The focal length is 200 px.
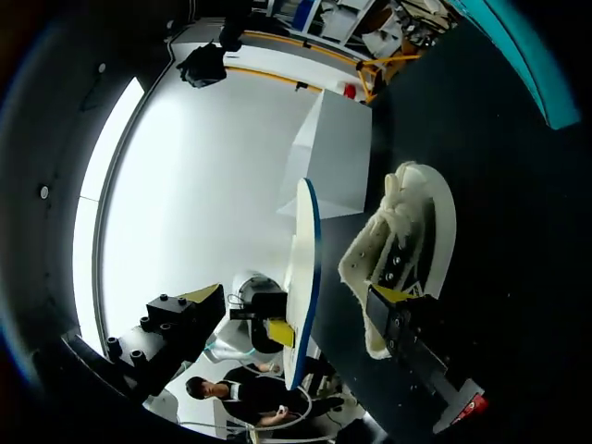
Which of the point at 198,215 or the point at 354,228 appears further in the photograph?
the point at 198,215

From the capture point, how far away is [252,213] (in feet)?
5.137

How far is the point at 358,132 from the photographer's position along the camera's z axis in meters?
0.417

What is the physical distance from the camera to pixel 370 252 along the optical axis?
239 mm

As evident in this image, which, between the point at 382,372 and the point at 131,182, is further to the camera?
the point at 131,182

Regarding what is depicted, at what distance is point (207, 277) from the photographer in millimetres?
1447

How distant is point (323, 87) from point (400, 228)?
238.3 centimetres

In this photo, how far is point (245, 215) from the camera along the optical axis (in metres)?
1.550

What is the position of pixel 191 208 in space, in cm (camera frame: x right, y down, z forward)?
(-87.5, -9.1, 144.6)

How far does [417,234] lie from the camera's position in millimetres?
180

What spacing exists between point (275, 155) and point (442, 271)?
1.621 m

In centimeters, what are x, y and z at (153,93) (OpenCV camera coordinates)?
(-160.7, -140.5, 138.4)

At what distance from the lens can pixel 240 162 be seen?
1561 mm

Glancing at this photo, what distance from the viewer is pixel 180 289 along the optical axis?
137.1 centimetres

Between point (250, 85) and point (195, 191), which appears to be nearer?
point (195, 191)

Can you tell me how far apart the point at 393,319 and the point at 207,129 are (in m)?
1.880

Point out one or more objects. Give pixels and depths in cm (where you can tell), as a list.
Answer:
- shoe [413,232]: 18.3 cm
- insole [303,267]

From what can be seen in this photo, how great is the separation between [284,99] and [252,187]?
3.176 ft
